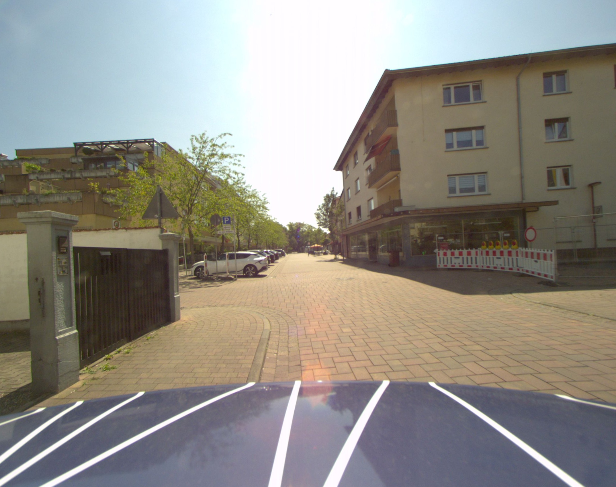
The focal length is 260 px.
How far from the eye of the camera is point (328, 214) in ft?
116

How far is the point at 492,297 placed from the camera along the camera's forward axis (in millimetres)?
7480

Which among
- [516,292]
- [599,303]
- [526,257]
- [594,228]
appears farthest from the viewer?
[594,228]

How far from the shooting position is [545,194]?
16.2 m

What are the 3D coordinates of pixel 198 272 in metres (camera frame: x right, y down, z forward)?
(-6.48, 1.74, 15.13)

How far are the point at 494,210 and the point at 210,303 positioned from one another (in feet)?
50.9

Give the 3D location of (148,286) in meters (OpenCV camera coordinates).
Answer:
(-3.04, 0.82, 4.83)

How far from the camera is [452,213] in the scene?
596 inches

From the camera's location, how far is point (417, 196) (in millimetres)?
16613

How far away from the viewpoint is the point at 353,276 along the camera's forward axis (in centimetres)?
1352

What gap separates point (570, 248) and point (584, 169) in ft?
15.2

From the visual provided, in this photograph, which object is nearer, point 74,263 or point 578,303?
point 74,263

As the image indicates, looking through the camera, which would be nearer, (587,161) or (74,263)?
(74,263)

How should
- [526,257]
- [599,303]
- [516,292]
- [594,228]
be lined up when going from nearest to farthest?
1. [599,303]
2. [516,292]
3. [526,257]
4. [594,228]

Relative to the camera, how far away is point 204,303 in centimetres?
843

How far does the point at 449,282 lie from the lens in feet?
33.4

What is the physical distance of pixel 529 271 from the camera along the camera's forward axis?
9.91 metres

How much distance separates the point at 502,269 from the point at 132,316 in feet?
43.5

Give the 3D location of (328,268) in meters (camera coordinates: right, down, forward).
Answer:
(1.45, 1.88, 19.27)

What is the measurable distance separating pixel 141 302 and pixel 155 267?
716 millimetres

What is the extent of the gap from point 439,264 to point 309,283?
9.46 m

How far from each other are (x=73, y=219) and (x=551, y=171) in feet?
107

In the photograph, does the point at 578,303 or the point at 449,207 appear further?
the point at 449,207
